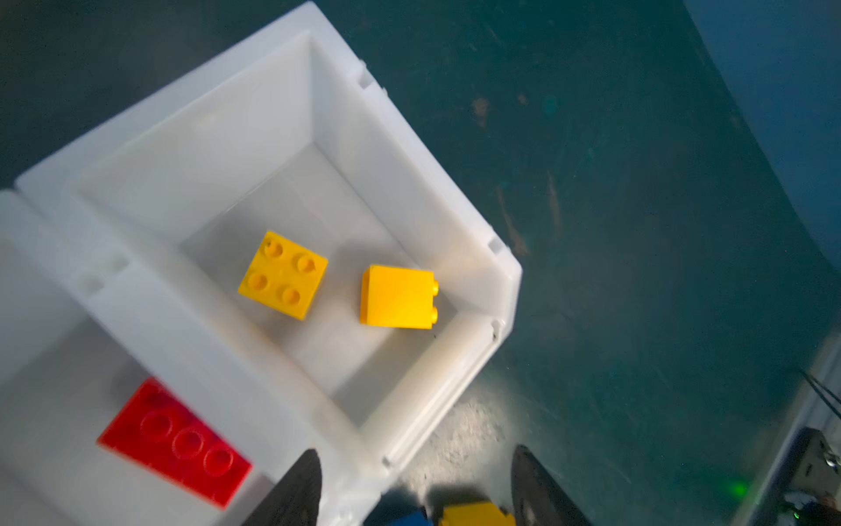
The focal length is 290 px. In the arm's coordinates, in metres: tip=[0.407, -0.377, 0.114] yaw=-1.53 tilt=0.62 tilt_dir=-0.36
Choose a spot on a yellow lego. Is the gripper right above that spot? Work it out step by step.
Yellow lego: at (281, 280)
Going straight down, the gripper lands at: (370, 379)
Error right in the picture ≈ -0.049 m
Error up in the picture ≈ 0.054 m
Picture right, in the arm's axes = (cos(yaw), sin(yaw)) = (cos(-1.53), sin(-1.53)) = (0.041, -0.999)
Picture up, in the arm's axes = (-sin(yaw), cos(yaw)) = (0.999, 0.041)
Move = error right × picture right + error up × picture up = -0.049 × (0.041, -0.999) + 0.054 × (0.999, 0.041) = (0.052, 0.051) m
Goal = tip + move = (0.407, -0.377) + (0.052, 0.051) = (0.459, -0.326) m
Length of the move = √(0.052² + 0.051²) = 0.073 m
Lined up (within 0.02 m)? 0.073 ≥ 0.02, so no
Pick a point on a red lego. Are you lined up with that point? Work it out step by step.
Red lego: at (156, 433)
Going straight down, the gripper lands at: (370, 379)
Error right in the picture ≈ -0.103 m
Error up in the picture ≈ -0.013 m
Picture right, in the arm's axes = (cos(yaw), sin(yaw)) = (cos(-1.53), sin(-1.53)) = (0.041, -0.999)
Picture up, in the arm's axes = (-sin(yaw), cos(yaw)) = (0.999, 0.041)
Move = error right × picture right + error up × picture up = -0.103 × (0.041, -0.999) + (-0.013) × (0.999, 0.041) = (-0.017, 0.102) m
Goal = tip + move = (0.407, -0.377) + (-0.017, 0.102) = (0.390, -0.275) m
Length of the move = √((-0.017)² + 0.102²) = 0.103 m
Lined up (within 0.02 m)? 0.103 ≥ 0.02, so no
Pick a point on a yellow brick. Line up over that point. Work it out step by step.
Yellow brick: at (483, 510)
Going straight down, the gripper lands at: (370, 379)
Error right in the picture ≈ 0.077 m
Error up in the picture ≈ -0.085 m
Picture right, in the arm's axes = (cos(yaw), sin(yaw)) = (cos(-1.53), sin(-1.53)) = (0.041, -0.999)
Picture up, in the arm's axes = (-sin(yaw), cos(yaw)) = (0.999, 0.041)
Move = error right × picture right + error up × picture up = 0.077 × (0.041, -0.999) + (-0.085) × (0.999, 0.041) = (-0.082, -0.080) m
Goal = tip + move = (0.407, -0.377) + (-0.082, -0.080) = (0.325, -0.457) m
Length of the move = √((-0.082)² + (-0.080)²) = 0.115 m
Lined up already (within 0.02 m)? 0.115 ≥ 0.02, so no
